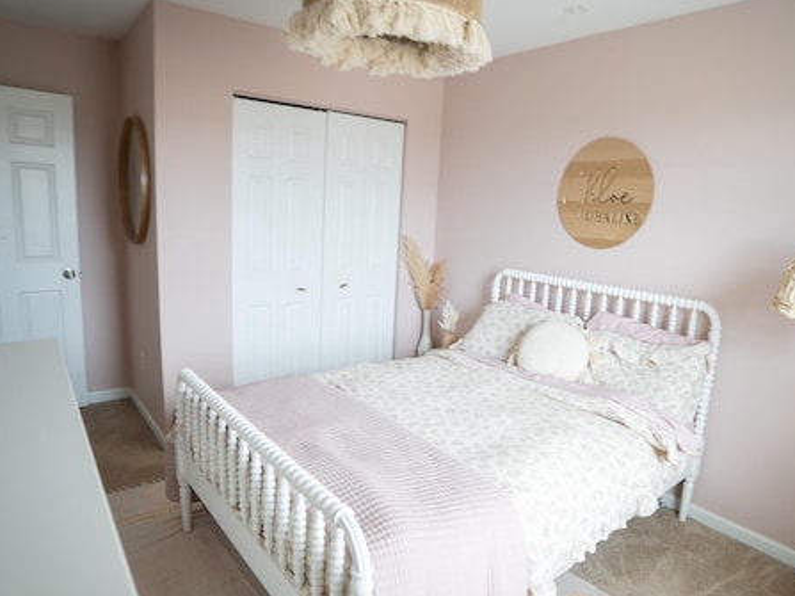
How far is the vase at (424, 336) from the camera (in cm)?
395.5
